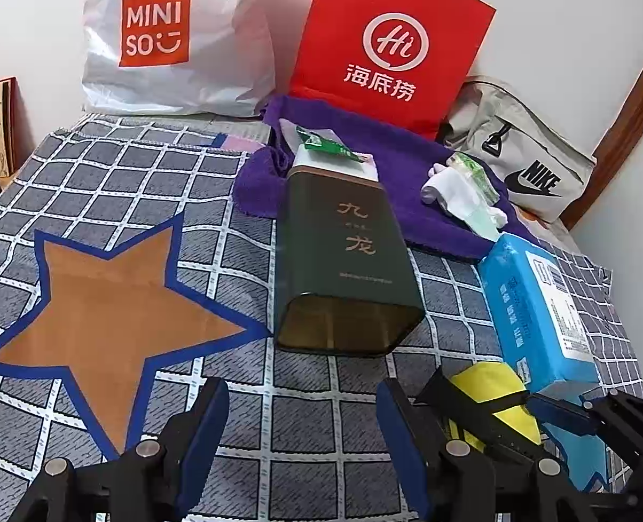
Checking the spot at (38, 165) against the spot at (139, 387), the one with less depth is the spot at (139, 387).
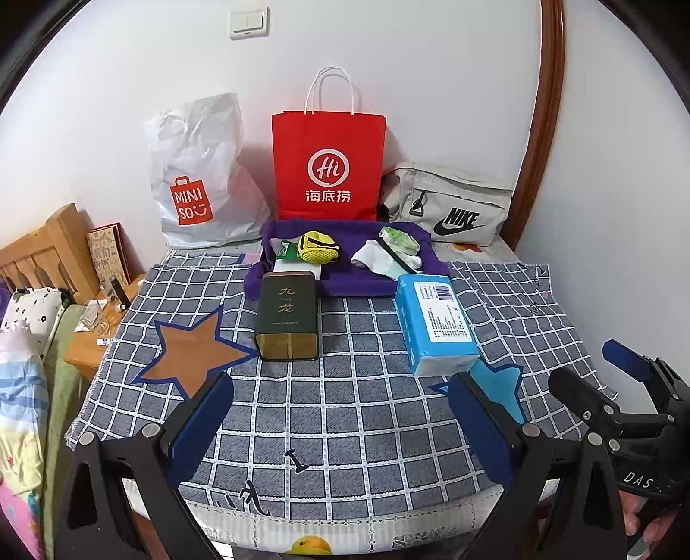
Checking the spot at (388, 237) against the spot at (230, 121), the one with less depth is the spot at (230, 121).
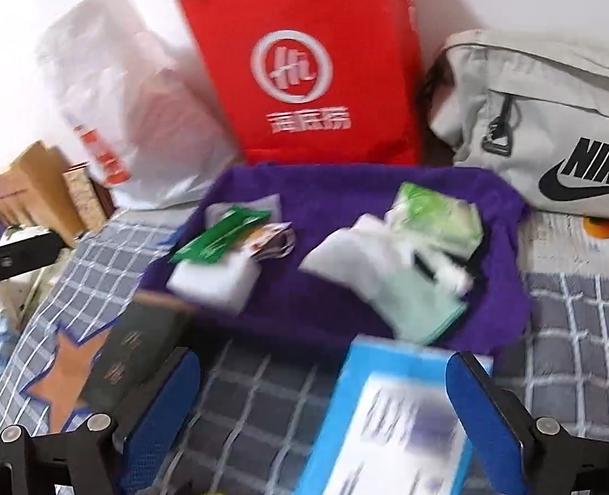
Checking the spot at (475, 368) against the spot at (46, 204), the one with less depth is the spot at (475, 368).
